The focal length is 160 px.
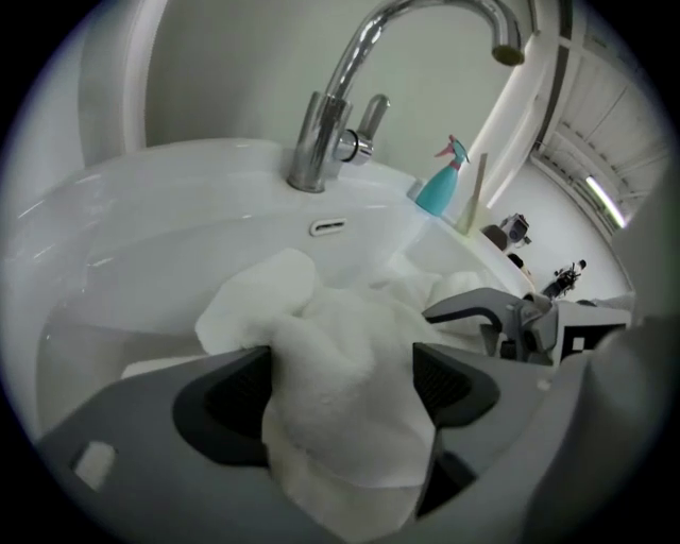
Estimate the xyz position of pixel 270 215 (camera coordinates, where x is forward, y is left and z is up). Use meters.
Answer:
(0.135, 0.066, 0.050)

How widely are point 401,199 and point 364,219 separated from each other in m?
0.168

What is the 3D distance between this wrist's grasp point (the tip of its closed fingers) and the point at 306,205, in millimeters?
139

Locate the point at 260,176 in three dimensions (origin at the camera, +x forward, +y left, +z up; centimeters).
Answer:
(16.0, 9.6, 10.8)

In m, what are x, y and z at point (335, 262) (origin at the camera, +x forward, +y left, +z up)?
(0.218, 0.010, 0.008)

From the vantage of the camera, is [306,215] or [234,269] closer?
[234,269]

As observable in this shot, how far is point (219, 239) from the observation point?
4.32 inches

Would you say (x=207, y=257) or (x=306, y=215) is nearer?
(x=207, y=257)

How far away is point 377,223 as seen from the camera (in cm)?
24.4

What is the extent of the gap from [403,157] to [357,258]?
515 mm

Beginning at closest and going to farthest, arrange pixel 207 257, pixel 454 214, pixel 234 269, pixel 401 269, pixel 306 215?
pixel 207 257
pixel 234 269
pixel 306 215
pixel 401 269
pixel 454 214

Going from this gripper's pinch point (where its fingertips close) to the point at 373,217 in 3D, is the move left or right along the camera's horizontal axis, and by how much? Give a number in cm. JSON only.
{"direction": "right", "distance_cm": 3.8}

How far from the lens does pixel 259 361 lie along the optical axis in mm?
67

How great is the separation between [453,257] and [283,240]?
0.363 metres

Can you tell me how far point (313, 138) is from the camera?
136mm

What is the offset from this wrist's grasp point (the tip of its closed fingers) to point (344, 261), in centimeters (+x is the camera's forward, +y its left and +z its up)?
(12.1, 0.5, 6.4)

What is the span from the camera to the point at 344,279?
0.829 feet

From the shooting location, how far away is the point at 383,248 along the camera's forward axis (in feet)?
0.962

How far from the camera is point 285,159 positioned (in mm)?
170

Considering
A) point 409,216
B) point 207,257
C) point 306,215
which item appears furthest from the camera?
point 409,216

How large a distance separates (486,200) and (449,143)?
6.87 inches

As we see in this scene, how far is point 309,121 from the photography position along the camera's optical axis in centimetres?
12.5

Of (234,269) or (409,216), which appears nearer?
(234,269)

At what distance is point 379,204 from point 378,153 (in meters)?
0.337

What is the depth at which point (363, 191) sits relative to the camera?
0.247 metres

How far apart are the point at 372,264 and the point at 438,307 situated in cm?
15.5
